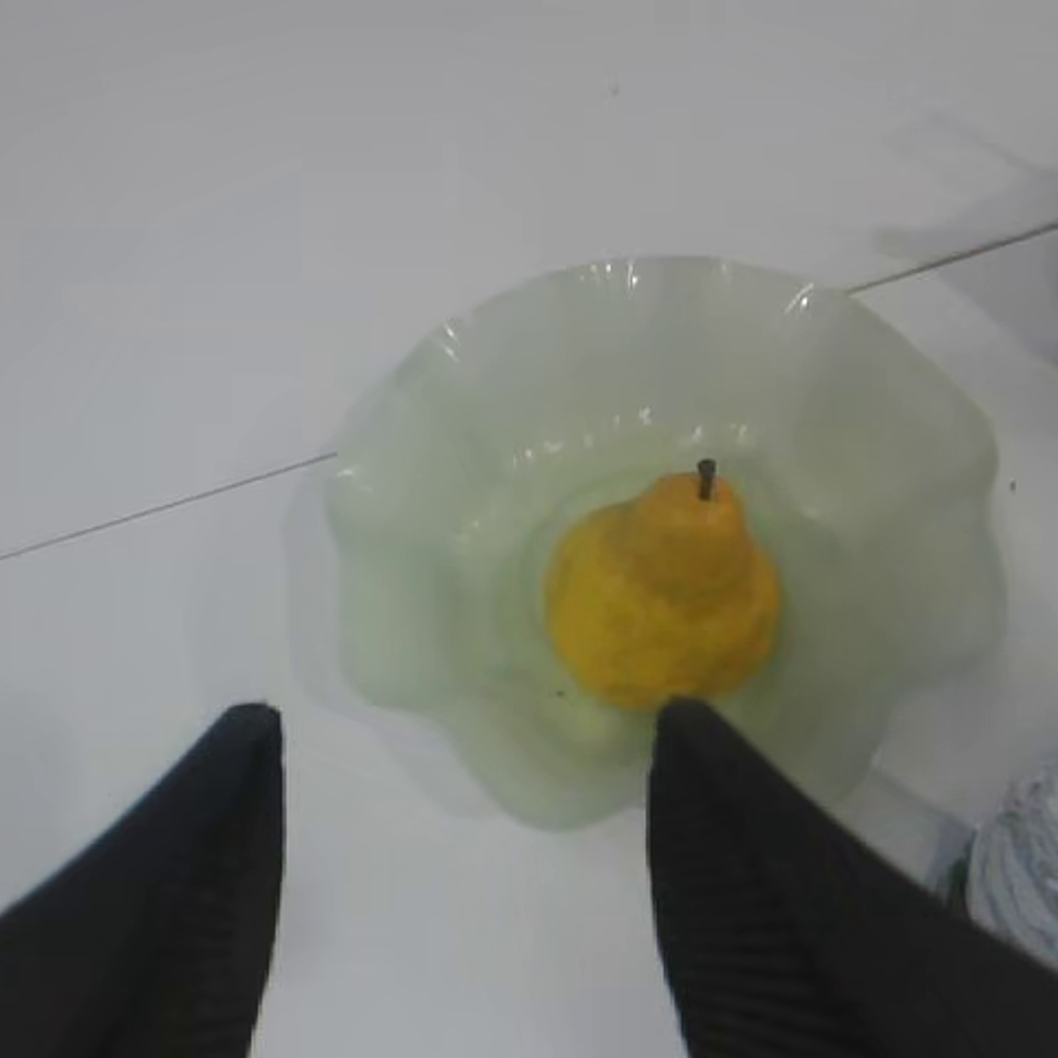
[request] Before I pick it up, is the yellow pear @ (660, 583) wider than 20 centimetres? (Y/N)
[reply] N
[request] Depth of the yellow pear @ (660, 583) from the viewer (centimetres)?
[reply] 32.0 centimetres
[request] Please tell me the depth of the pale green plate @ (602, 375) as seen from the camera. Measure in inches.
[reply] 16.7 inches
